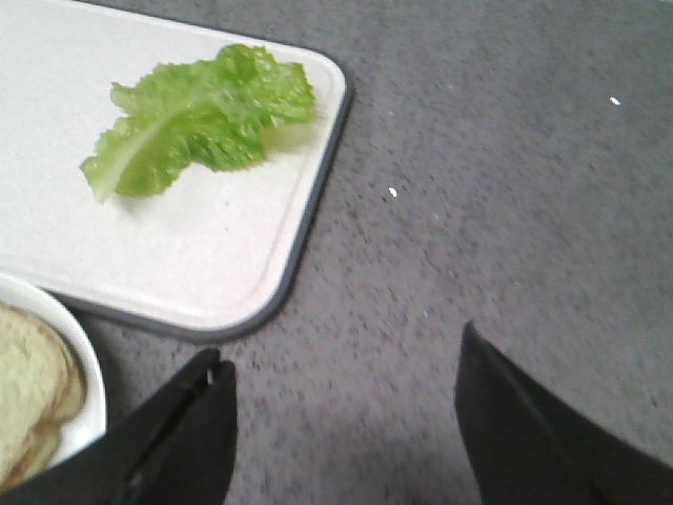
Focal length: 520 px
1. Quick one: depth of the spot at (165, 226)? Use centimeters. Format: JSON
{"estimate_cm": 30.4}
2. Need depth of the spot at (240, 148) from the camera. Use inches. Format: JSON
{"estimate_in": 13.0}
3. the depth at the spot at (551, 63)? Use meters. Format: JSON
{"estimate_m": 0.432}
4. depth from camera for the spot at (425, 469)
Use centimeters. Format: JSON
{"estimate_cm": 24.3}
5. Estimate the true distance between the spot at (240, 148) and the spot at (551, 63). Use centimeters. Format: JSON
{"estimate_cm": 27.5}
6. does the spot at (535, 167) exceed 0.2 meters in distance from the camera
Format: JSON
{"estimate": true}
